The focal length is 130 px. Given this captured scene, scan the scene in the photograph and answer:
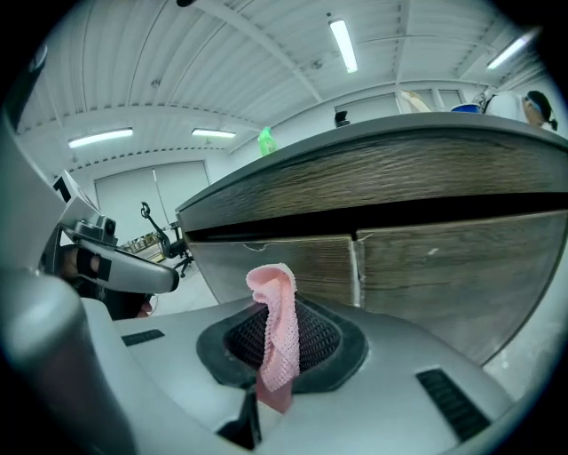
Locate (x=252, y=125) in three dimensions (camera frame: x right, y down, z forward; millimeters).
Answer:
(-907, -2926, 3274)

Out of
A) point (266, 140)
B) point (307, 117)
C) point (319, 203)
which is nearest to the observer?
point (319, 203)

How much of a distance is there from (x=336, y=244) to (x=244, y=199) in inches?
4.73

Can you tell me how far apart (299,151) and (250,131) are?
4.87 m

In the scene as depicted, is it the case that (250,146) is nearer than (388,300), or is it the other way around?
(388,300)

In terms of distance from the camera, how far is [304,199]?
0.414 feet

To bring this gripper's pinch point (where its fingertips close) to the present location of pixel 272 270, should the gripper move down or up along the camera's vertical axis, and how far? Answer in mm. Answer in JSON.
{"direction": "up", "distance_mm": 20}

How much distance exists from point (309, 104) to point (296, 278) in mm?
4197

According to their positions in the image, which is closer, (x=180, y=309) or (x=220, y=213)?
(x=220, y=213)

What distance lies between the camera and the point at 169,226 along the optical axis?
3.22 meters

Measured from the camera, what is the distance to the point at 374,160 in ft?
0.29

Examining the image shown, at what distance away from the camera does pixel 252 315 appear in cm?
6.8

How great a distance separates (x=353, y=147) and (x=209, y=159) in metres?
5.32

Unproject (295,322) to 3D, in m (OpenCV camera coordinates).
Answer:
(0.008, 0.067, 0.083)

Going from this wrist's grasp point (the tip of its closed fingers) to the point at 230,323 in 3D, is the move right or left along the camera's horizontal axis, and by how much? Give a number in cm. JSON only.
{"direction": "left", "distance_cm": 2.0}

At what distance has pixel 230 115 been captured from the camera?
2.61m

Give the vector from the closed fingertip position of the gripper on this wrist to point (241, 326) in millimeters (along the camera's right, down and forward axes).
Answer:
(-15, -1, -47)

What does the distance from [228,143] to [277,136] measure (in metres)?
1.87

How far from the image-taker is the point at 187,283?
137.0 centimetres

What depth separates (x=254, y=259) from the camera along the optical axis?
0.650ft

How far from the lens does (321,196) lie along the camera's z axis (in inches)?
4.64

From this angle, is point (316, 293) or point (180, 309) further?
point (180, 309)

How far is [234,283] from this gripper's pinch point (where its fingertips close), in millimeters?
191

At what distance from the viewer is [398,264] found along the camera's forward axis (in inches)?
4.18

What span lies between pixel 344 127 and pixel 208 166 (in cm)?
519.9

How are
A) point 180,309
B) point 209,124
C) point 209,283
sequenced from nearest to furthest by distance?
point 209,283 < point 180,309 < point 209,124

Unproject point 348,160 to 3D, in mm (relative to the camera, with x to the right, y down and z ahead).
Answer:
(52, -55, 97)
